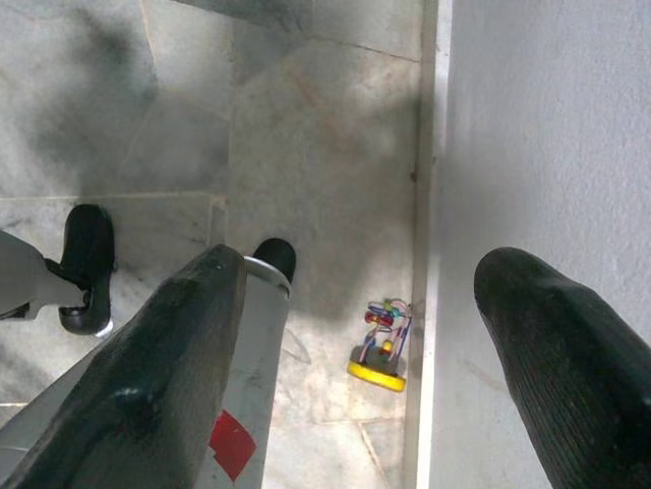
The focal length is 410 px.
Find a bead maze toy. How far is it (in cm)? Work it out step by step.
Position in the image: (373, 362)
Opposite edges: (375, 384), (383, 302)
Apparent span = √((383 − 375)² + (384 − 302)²) = 82 px
True span ≈ 12.0 cm
Depth = focal length × true span / apparent span = 410 × 12.0 / 82 = 60.0 cm
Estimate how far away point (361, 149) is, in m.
0.641
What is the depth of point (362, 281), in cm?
63.3
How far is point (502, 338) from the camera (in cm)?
8.8
